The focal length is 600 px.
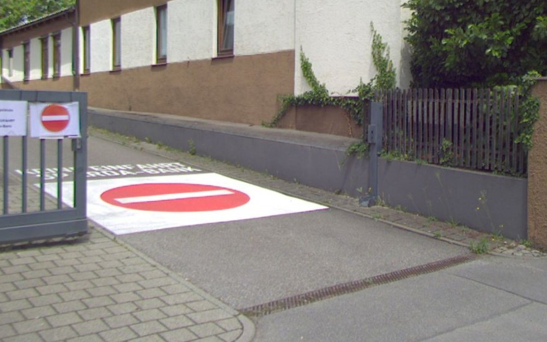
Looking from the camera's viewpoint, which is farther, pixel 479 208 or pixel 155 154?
pixel 155 154

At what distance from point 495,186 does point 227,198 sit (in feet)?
11.4

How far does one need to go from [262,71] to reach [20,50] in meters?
17.4

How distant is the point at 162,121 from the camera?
1345 centimetres

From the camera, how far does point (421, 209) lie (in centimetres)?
765

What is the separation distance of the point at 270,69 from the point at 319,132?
211 cm

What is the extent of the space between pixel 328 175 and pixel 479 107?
2.78m

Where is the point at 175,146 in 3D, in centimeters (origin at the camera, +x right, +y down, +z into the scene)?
(-206, -53, 1299)

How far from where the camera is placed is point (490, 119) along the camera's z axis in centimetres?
680

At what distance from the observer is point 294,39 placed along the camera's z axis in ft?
36.0

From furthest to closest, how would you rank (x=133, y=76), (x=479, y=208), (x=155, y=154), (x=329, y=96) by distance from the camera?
(x=133, y=76), (x=155, y=154), (x=329, y=96), (x=479, y=208)

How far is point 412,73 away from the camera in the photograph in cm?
898

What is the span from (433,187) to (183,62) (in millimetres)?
8498

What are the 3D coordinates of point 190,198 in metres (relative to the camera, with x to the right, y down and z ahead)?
(-1.10, 0.34, 8.22)

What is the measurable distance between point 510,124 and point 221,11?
815 centimetres

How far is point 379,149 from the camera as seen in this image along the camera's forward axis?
8.07 meters

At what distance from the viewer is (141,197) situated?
8073 mm

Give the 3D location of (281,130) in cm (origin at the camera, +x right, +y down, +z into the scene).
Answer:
(15, -67, 1051)

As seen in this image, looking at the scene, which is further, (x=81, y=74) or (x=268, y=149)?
(x=81, y=74)

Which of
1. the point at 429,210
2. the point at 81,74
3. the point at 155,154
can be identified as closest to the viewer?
the point at 429,210

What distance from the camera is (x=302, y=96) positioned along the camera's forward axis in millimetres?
10735

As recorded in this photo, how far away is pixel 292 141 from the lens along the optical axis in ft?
31.9

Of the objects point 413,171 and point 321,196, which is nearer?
point 413,171
